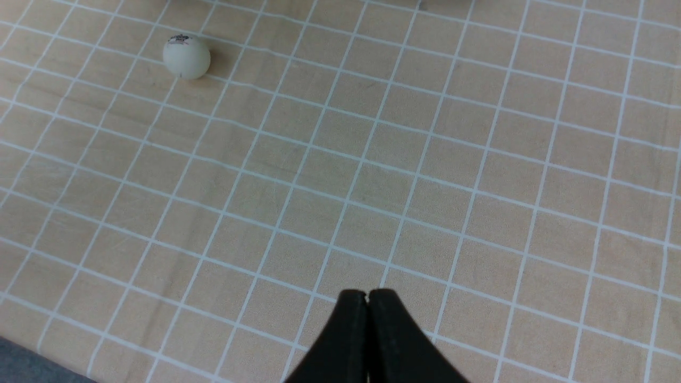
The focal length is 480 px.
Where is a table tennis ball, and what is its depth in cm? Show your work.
Pixel: (185, 49)
Opposite edges: (183, 78), (190, 35)
Span in pixels = √((190 - 183)² + (78 - 35)²) = 44 px
Real span ≈ 3.7 cm
Distance from the camera = focal length · real span / span in pixels = 480 · 3.7 / 44 = 40.4 cm
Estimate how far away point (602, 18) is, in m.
0.432
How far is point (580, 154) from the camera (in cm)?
39.3
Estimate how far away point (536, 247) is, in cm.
37.1
